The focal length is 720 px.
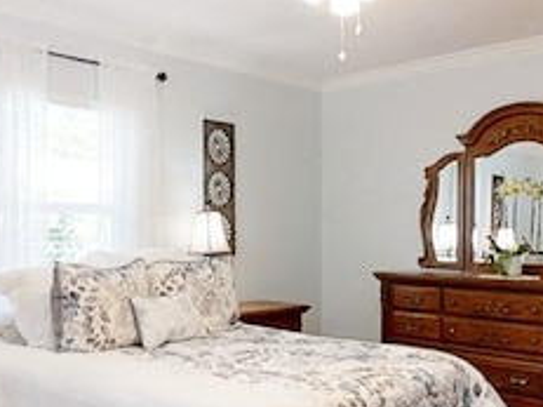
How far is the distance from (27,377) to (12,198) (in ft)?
3.84

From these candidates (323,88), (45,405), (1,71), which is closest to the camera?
(45,405)

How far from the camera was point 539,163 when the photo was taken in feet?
15.5

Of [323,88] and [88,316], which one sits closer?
[88,316]

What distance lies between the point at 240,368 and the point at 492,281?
2.21m

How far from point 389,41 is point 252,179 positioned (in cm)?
133

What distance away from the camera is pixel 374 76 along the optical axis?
219 inches

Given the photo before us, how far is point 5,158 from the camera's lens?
146 inches

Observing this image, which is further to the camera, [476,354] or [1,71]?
[476,354]

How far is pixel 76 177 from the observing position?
13.3 ft

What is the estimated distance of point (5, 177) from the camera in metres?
3.70

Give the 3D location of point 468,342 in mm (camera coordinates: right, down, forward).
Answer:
(1210, 869, 4472)

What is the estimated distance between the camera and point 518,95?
4.85 meters

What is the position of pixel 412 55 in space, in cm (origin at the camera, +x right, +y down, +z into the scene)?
(95, -99, 512)

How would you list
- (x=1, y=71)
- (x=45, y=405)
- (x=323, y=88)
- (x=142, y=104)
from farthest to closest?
(x=323, y=88) > (x=142, y=104) > (x=1, y=71) > (x=45, y=405)

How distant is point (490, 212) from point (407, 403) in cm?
258

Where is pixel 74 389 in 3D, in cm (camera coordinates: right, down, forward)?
(-76, 71, 266)

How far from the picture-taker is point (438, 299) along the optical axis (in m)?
4.62

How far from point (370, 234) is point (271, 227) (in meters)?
0.76

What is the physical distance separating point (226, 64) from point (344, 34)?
91 cm

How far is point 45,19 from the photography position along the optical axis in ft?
13.0

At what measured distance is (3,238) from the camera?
3.68 meters

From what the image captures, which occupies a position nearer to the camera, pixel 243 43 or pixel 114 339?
pixel 114 339
